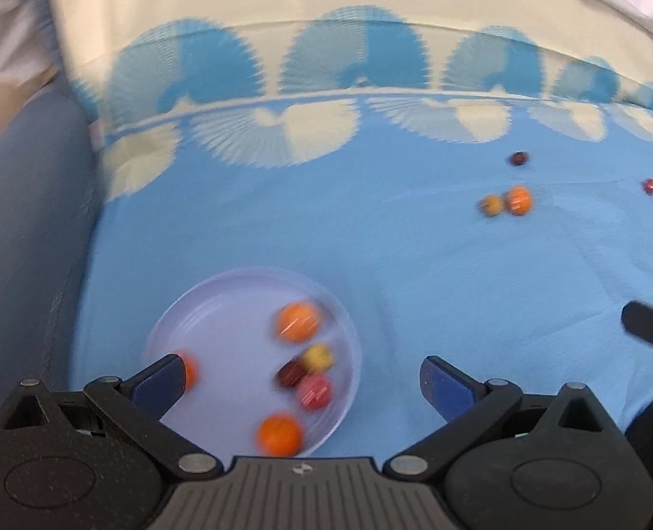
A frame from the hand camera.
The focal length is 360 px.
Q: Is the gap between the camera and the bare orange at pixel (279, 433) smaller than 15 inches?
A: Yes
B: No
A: A
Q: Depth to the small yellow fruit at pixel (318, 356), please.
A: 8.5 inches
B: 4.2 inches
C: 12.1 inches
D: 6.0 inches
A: C
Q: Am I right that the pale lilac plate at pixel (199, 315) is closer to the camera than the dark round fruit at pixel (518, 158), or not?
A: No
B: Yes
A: B
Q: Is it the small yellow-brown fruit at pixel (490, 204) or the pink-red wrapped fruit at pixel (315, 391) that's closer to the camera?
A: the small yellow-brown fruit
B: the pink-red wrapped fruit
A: B
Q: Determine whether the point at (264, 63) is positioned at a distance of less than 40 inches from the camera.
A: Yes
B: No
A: A
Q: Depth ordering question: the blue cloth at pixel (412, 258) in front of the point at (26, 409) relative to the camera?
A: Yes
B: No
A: B
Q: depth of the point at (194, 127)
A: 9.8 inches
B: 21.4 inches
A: B
